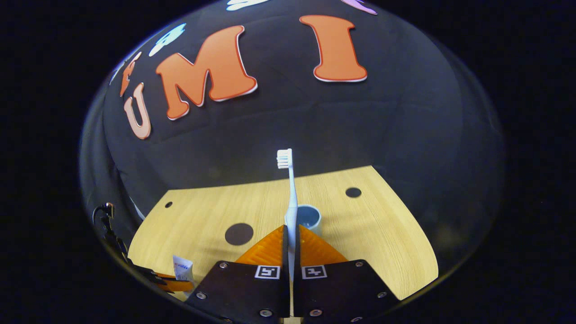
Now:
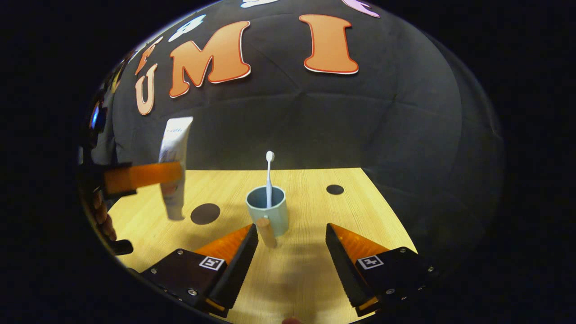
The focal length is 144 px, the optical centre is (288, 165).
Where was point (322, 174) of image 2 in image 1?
[338, 178]
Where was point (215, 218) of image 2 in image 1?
[251, 237]
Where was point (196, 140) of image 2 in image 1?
[208, 159]
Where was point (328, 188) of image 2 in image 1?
[347, 191]
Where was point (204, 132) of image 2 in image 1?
[215, 151]
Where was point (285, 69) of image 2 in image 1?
[294, 80]
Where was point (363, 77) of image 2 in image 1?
[372, 82]
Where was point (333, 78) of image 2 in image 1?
[343, 86]
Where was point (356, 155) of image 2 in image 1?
[367, 155]
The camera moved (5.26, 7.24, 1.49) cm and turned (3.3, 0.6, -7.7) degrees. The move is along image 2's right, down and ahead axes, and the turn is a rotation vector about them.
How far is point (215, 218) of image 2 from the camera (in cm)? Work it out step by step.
In image 1: (251, 237)
Lens distortion: too large to triangulate
Estimated depth ≈ 30.9 cm
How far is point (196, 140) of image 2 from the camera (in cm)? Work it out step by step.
In image 1: (208, 159)
Lens distortion: too large to triangulate
Estimated depth ≈ 47.6 cm
